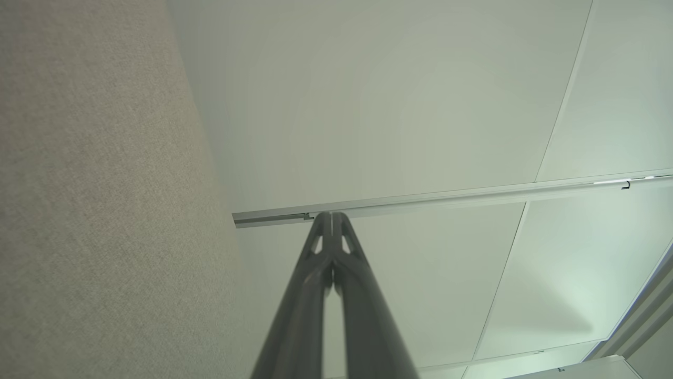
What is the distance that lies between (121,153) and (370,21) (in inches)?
24.63

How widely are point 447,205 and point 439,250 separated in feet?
0.661

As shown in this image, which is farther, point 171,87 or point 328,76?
point 328,76

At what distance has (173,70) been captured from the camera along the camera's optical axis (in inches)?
12.63

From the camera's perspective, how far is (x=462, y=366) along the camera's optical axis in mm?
1428

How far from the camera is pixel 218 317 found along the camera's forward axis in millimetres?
341

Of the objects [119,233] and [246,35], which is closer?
[119,233]

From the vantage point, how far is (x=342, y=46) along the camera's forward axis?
2.077 ft

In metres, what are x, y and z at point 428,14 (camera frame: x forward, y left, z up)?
(0.618, -0.224, 0.459)

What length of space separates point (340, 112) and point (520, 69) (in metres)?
0.526

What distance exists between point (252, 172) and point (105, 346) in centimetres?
62.2

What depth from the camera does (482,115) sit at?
759 millimetres

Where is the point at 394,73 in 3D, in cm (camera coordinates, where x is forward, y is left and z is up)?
(67.8, -15.2, 33.6)

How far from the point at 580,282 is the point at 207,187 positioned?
166.5cm

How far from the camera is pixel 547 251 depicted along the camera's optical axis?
106.5 centimetres

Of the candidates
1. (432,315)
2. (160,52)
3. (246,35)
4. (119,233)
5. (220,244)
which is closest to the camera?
(119,233)

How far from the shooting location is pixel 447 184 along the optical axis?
85.8 centimetres

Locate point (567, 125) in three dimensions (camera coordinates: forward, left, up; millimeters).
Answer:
(806, -751, 243)

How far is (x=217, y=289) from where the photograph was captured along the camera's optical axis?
349 millimetres

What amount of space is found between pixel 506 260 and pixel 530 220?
0.200 meters

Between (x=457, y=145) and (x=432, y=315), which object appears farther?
(x=432, y=315)

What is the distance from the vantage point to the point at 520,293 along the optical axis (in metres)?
1.175

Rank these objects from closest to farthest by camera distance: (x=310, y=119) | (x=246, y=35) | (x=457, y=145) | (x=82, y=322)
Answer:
(x=82, y=322)
(x=246, y=35)
(x=310, y=119)
(x=457, y=145)
